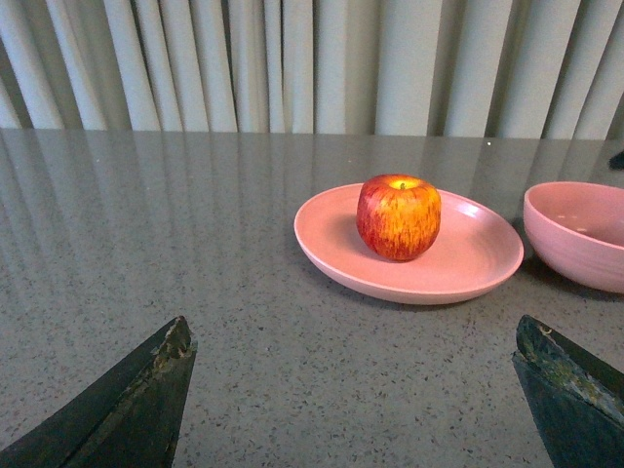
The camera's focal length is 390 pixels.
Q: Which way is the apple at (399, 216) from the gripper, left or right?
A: right
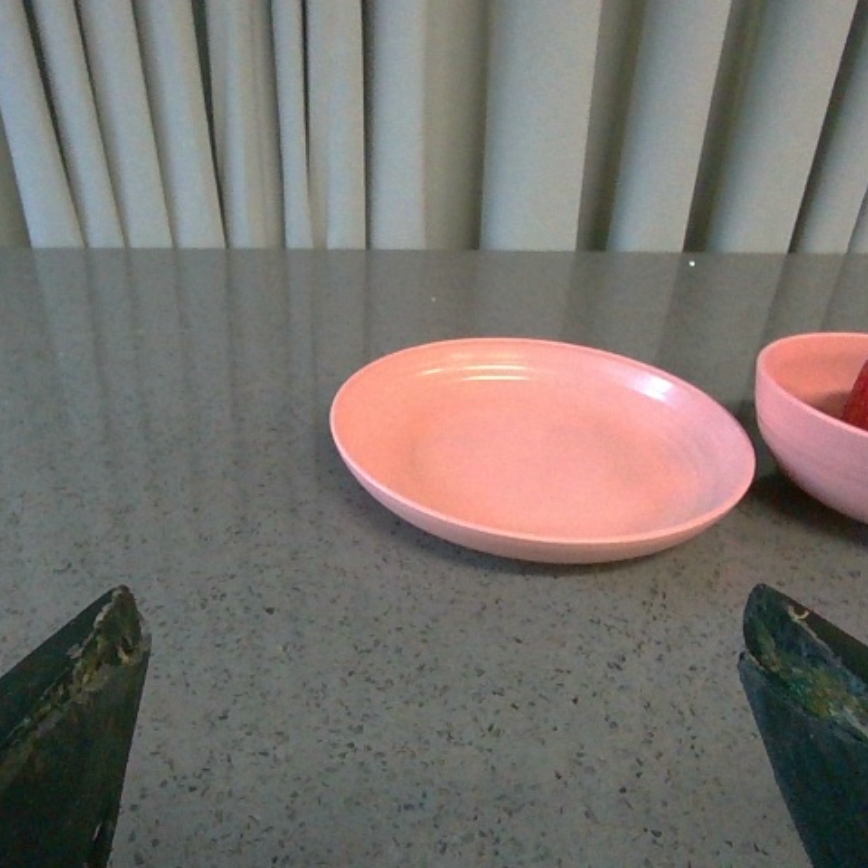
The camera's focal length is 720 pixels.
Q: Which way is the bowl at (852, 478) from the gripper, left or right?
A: right
